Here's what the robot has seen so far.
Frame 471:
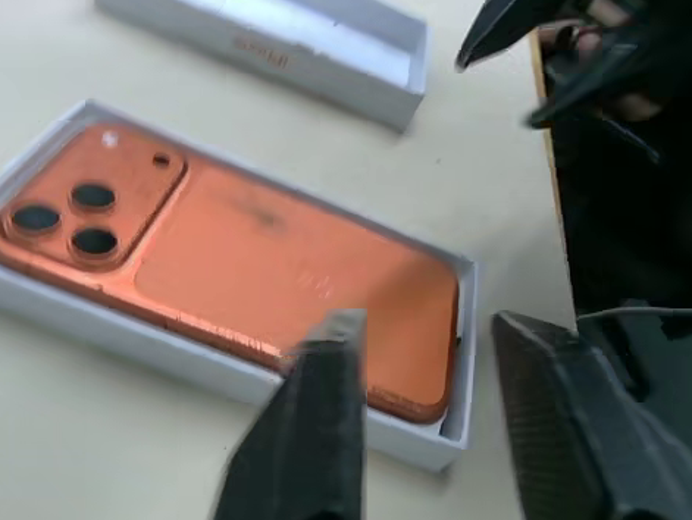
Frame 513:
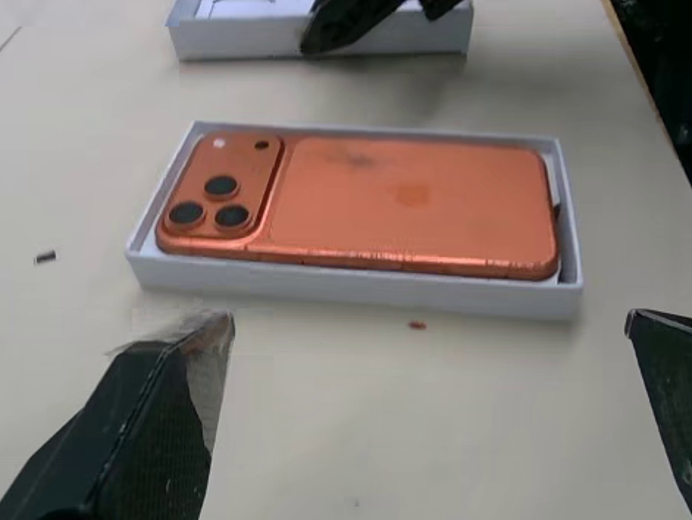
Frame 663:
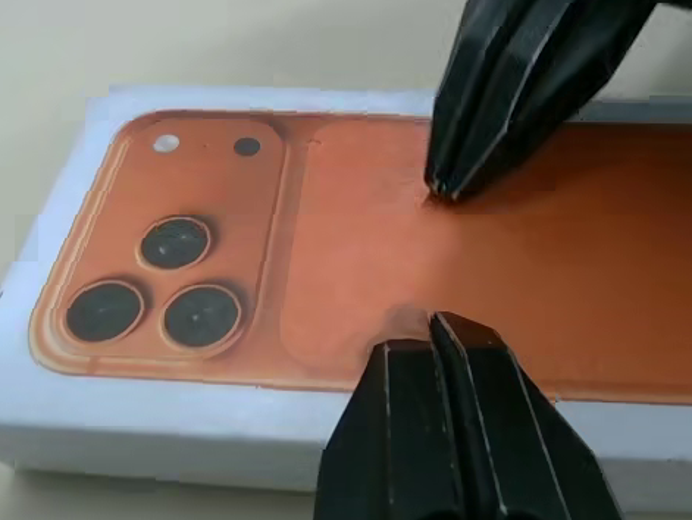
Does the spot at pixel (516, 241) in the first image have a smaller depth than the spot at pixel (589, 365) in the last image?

No.

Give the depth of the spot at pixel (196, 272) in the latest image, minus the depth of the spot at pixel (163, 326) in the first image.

-0.063 metres.

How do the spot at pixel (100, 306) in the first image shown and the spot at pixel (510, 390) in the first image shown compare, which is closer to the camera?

The spot at pixel (510, 390) in the first image shown.

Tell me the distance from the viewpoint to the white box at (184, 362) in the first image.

0.170 metres.

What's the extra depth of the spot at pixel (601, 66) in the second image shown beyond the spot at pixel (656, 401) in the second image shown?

0.229 metres.

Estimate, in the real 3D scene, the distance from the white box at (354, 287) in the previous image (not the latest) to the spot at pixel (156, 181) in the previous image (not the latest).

0.109 metres.

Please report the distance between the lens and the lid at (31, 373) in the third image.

0.100 metres.

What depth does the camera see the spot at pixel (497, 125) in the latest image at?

0.117 metres.

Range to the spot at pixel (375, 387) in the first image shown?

0.184 metres.

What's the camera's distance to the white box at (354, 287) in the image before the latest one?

0.215 metres.

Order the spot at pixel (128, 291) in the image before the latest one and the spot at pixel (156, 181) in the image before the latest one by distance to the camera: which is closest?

The spot at pixel (128, 291) in the image before the latest one.

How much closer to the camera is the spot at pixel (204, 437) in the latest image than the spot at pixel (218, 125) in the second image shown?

0.183 metres.

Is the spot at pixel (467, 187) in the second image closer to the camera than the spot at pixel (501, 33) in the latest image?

No.

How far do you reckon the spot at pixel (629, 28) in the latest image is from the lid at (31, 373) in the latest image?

0.127 metres.

